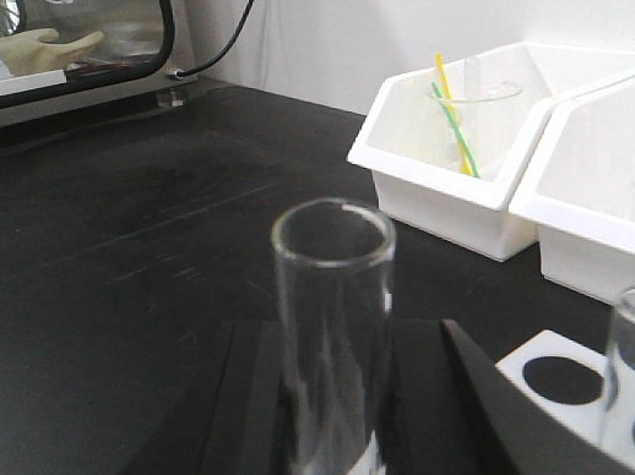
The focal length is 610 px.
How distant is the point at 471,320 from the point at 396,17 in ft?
1.518

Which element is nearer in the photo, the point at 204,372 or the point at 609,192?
the point at 204,372

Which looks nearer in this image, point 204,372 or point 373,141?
point 204,372

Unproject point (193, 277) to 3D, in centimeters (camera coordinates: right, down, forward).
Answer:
(-10.0, 3.2, 49.4)

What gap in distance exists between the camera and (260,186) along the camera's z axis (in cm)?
65.6

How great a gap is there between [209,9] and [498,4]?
0.596 meters

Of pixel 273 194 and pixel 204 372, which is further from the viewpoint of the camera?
pixel 273 194

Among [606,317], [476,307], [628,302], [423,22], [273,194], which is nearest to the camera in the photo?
[628,302]

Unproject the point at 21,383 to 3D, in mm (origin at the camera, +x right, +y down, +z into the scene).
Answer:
(-181, 89, 386)

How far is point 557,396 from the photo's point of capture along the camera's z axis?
1.086 feet

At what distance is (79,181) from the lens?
722 millimetres

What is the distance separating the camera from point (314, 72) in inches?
35.17

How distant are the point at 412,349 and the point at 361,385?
0.037 feet

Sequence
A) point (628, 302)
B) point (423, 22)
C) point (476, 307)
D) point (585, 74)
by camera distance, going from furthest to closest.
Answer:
point (423, 22)
point (585, 74)
point (476, 307)
point (628, 302)

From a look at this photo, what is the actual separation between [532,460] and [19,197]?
71.8cm

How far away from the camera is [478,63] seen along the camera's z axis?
54.7cm

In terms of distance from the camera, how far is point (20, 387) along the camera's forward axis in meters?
0.383

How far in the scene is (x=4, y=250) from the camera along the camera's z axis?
56.7cm

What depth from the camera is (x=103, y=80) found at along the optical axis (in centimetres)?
87.7

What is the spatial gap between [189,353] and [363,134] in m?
0.226

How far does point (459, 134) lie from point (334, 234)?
0.457 meters

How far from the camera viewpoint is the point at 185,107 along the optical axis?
0.973 m

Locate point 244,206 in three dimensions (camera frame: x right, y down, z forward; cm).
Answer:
(-7.4, -3.2, 61.6)
